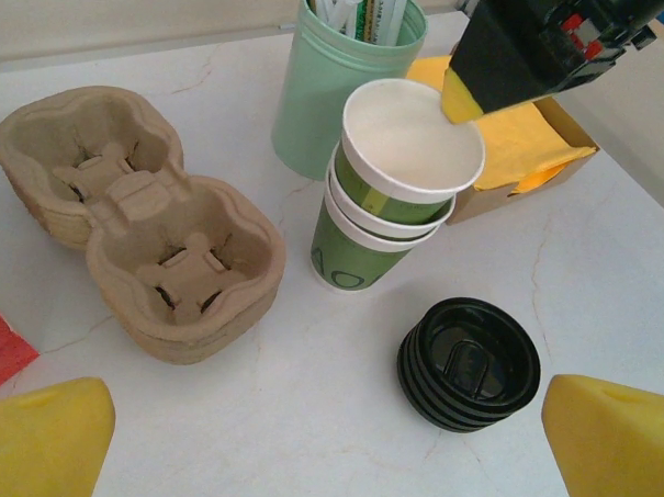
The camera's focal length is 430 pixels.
After spinning the image half a turn, is the brown pulp cup carrier on the left-hand side? no
To shove the brown pulp cup carrier toward the middle of the image, which side of it do you press on, left or right? left
